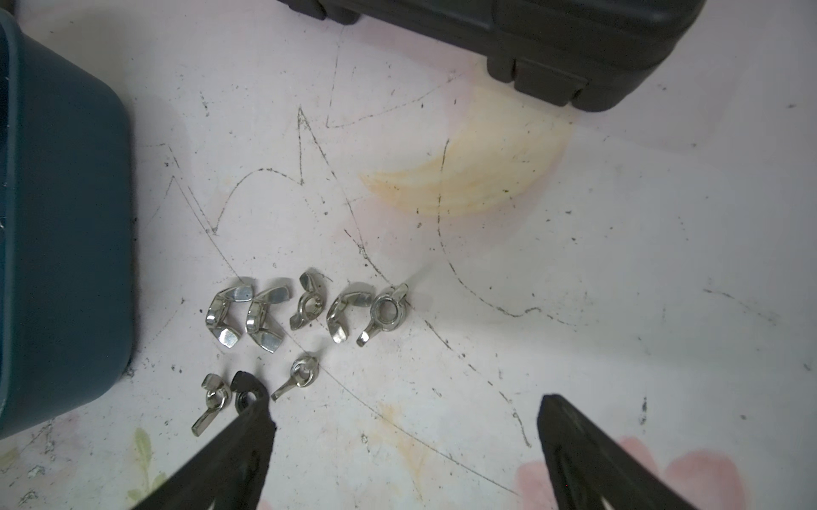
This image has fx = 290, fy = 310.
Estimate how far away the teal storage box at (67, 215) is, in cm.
16.4
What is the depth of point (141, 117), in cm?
22.0
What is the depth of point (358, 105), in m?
0.186
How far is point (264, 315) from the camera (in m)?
0.184
